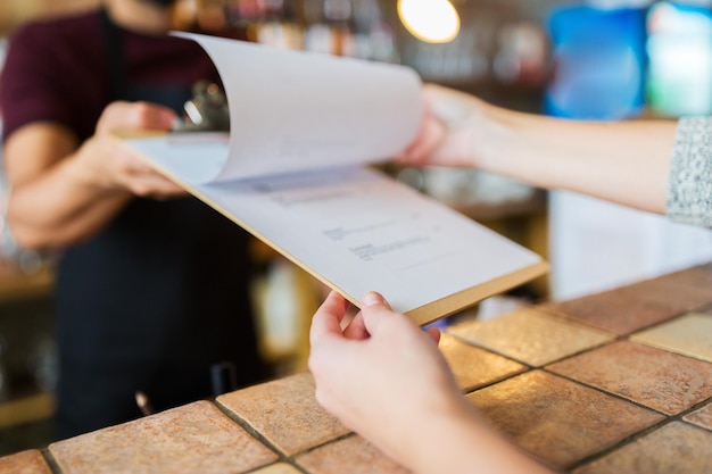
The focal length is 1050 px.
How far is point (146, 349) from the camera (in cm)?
184.1
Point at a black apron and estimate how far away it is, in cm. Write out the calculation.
Position in the image: (151, 300)
Edges: (138, 416), (175, 89)
Span in pixels = √((175 - 138)² + (416 - 89)²) = 329 px
Actual span ≈ 58.0 cm
Distance from the camera = focal length × actual span / span in pixels = 1050 × 58.0 / 329 = 185.1 cm
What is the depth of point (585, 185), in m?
1.396
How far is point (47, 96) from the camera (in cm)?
168.5
